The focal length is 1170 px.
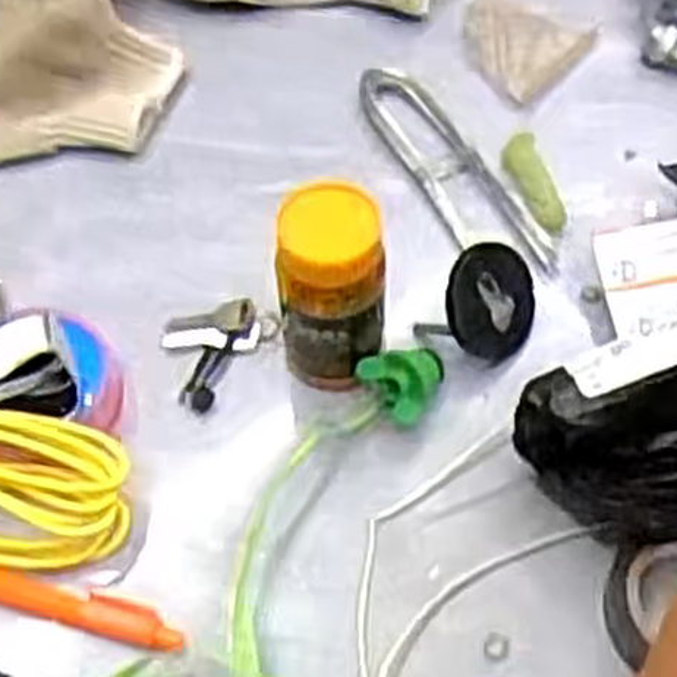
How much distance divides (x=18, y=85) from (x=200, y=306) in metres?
0.157

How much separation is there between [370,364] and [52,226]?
0.178 m

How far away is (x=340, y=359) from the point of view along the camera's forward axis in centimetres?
49.1

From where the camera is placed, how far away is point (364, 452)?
1.615 feet

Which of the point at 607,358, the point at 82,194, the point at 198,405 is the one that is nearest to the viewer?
the point at 607,358

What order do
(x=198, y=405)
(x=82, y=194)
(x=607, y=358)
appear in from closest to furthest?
(x=607, y=358), (x=198, y=405), (x=82, y=194)

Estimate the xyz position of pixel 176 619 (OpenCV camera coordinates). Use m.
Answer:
(-0.061, 0.107, 0.457)

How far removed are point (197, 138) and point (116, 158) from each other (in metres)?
0.042

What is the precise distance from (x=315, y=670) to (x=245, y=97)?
0.304 metres

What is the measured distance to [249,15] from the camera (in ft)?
2.111

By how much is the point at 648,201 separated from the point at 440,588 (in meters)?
0.225

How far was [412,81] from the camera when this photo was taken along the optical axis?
0.611m

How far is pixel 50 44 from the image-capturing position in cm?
58.9

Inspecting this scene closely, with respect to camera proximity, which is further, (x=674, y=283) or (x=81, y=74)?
(x=81, y=74)

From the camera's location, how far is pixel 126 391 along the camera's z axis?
52.7 cm

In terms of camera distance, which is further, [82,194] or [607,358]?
[82,194]

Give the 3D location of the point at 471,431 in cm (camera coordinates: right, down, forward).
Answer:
(5.7, 3.9, 49.7)

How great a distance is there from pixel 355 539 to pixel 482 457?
6.4cm

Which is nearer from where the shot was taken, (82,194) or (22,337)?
(22,337)

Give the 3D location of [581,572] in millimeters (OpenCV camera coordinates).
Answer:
(96, 92, 462)

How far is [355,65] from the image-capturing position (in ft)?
2.043

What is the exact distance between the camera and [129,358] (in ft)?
1.750

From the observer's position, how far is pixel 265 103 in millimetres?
611
